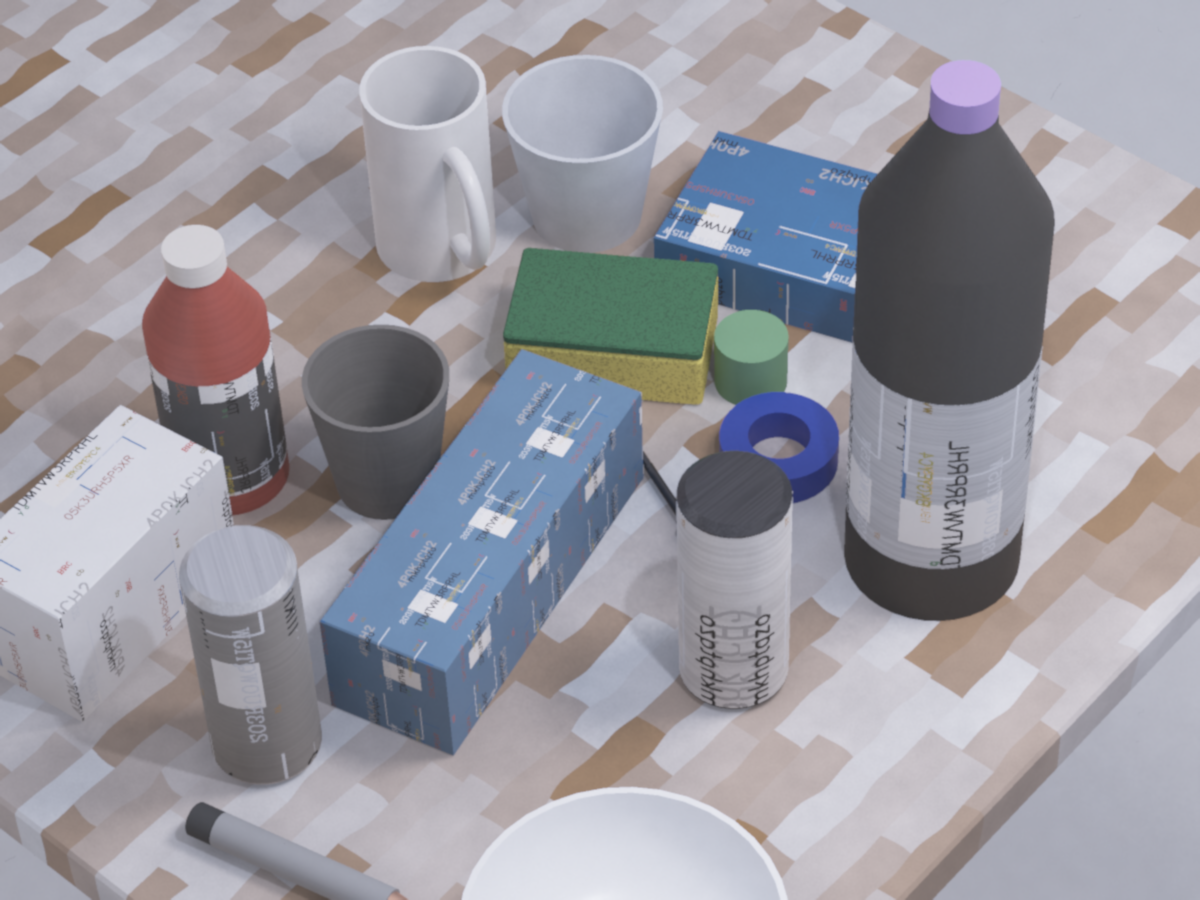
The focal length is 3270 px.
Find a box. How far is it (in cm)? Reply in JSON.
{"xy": [483, 551], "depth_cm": 155.8}
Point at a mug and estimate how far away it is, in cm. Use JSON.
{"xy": [429, 163], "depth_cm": 171.1}
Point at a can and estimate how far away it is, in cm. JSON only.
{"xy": [734, 578], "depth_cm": 149.5}
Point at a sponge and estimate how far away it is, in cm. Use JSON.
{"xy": [618, 319], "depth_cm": 169.5}
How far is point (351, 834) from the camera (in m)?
1.53
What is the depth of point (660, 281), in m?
1.71
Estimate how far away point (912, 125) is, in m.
1.85
